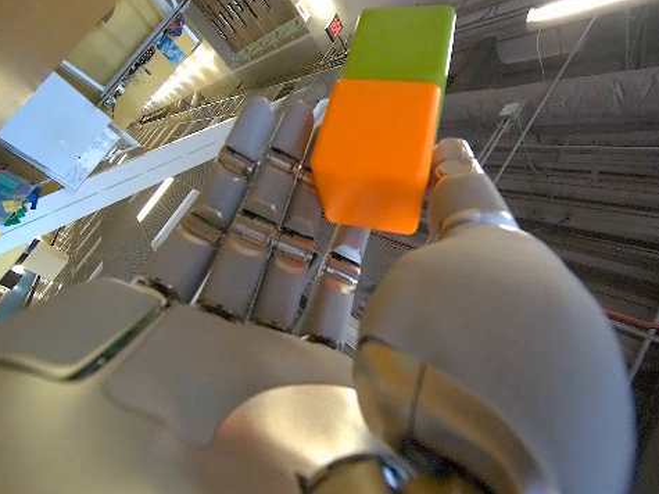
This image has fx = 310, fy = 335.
> Tell me how far it is between the surface at column 70, row 138 and the surface at column 111, row 54.
(1) 2.31 metres
(2) 1.10 metres
2
> depth of the surface at column 214, row 14 relative to the surface at column 81, row 178, how much more
(1) 3.31 metres
(2) 1.73 metres
1
> Is the surface at column 9, row 158 or is the surface at column 654, row 88 the farther one from the camera?
(1) the surface at column 9, row 158
(2) the surface at column 654, row 88
1
> Please tell me the depth of the surface at column 70, row 138 as seen from the camera.
(1) 2.29 metres
(2) 5.61 metres
(3) 3.58 metres
(4) 8.79 metres
3
